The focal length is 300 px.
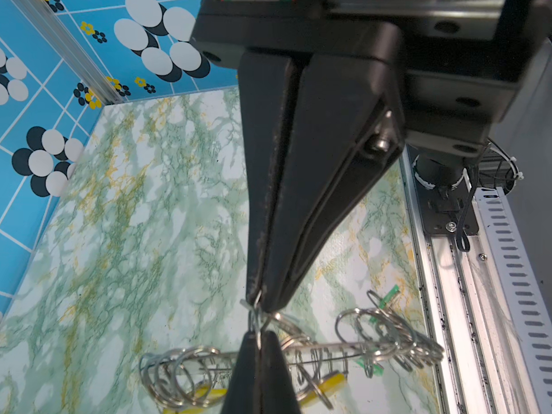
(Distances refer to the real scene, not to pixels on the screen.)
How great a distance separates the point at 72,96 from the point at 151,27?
0.877 feet

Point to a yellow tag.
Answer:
(328,384)

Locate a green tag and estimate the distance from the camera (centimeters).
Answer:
(387, 297), 44.2 centimeters

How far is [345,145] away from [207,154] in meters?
0.569

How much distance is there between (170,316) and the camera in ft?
1.600

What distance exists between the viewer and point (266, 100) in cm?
8.8

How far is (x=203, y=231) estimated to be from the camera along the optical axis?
0.543 meters

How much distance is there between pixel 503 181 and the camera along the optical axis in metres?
0.473

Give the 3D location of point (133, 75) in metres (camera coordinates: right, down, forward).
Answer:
(-0.380, -0.326, 0.749)

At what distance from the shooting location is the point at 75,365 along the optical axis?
484 millimetres

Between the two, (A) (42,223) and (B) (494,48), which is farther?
(A) (42,223)

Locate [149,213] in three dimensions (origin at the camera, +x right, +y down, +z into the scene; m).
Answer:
(-0.248, 0.010, 0.582)

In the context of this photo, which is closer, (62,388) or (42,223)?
(62,388)

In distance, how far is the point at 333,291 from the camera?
1.506ft

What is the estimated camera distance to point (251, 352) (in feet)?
0.278

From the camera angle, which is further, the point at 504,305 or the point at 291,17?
the point at 504,305

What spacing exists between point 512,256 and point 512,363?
124 millimetres

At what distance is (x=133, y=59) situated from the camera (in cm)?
70.6

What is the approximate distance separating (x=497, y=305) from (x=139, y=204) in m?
0.596
